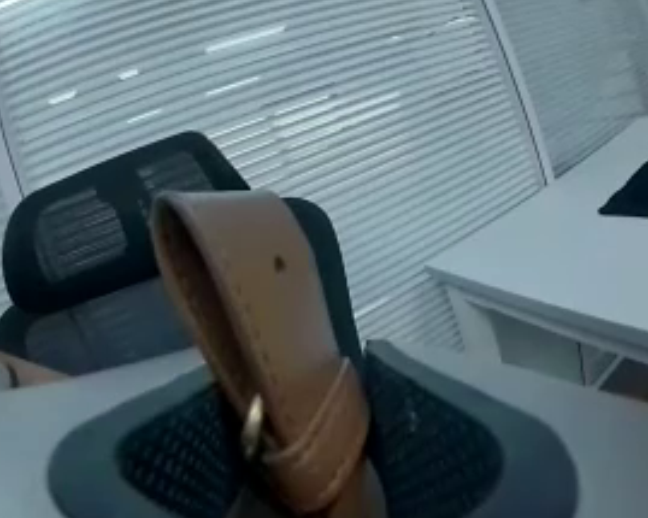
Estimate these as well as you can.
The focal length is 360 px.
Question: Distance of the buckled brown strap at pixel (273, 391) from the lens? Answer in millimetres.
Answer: 85 millimetres

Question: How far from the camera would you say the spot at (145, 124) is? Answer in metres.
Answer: 0.552 metres

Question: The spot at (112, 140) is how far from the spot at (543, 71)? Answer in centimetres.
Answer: 104.5 centimetres

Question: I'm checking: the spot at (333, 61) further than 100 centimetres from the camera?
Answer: No

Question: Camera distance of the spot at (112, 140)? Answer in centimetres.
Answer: 53.9 centimetres

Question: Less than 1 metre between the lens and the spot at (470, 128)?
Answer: Yes

